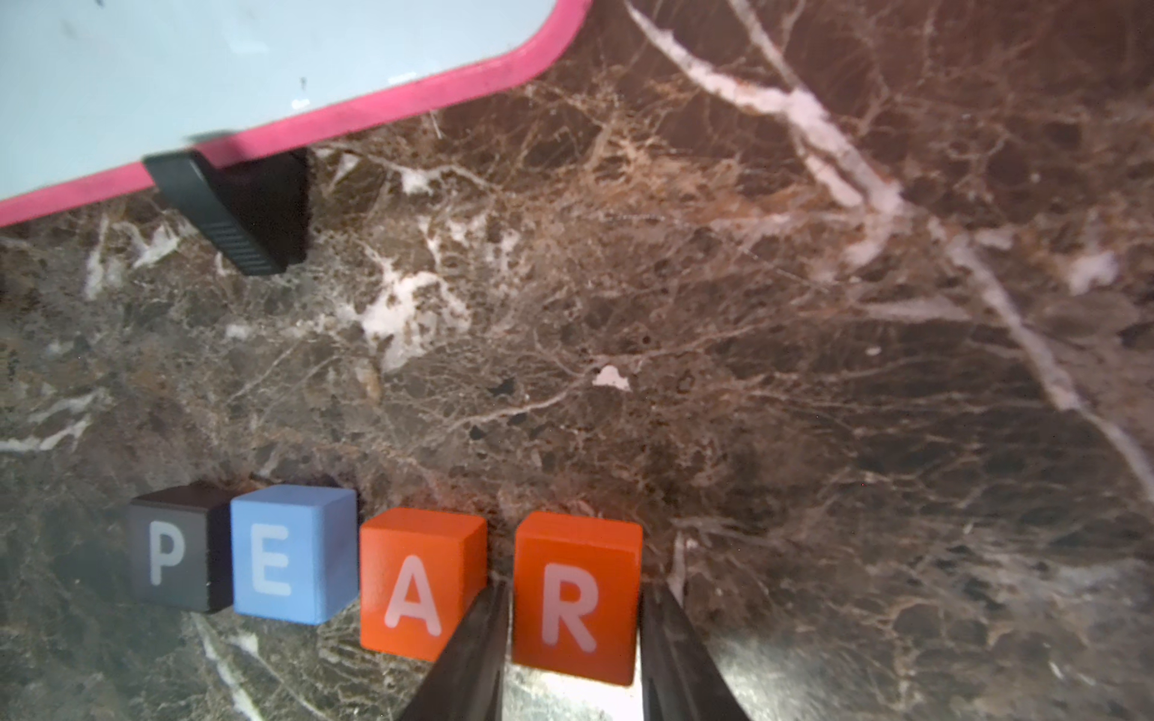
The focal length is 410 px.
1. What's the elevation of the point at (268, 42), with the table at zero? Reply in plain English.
Its height is 1.3 inches.
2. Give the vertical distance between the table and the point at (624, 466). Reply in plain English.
Its height is 0.0 inches.
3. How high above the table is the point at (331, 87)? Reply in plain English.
Its height is 1.0 inches.
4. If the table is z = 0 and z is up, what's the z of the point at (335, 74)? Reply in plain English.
Its height is 1.0 inches.
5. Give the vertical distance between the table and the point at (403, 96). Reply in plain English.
Its height is 0.8 inches.
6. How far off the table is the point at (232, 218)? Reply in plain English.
It's 1.0 inches up.
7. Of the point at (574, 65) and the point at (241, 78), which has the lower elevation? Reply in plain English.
It's the point at (574, 65).
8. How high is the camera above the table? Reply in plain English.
The camera is at 4.1 inches.
